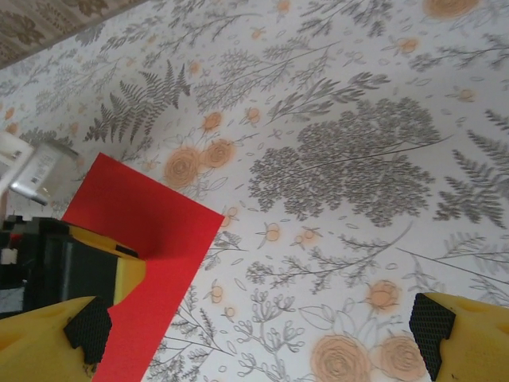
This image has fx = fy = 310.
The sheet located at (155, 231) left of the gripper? Yes
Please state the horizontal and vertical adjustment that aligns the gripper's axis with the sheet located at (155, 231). Left by 9.8 cm, then down by 9.2 cm
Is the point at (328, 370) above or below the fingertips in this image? Below
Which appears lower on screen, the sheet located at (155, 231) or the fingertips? The fingertips
